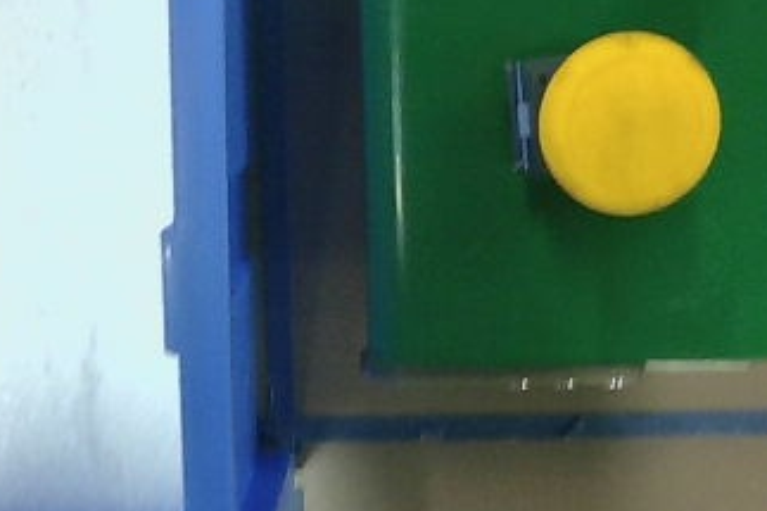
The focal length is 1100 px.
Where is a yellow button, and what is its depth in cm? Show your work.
Position in the image: (628, 108)
Opposite edges: (630, 32), (630, 215)
Size in pixels = 215 - 32 = 183 px
Actual size ≈ 4.5 cm
Distance = focal length × actual size / size in pixels = 1100 × 4.5 / 183 = 27.0 cm
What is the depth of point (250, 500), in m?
0.327
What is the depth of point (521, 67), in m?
0.296
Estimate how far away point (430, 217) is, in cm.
31.0
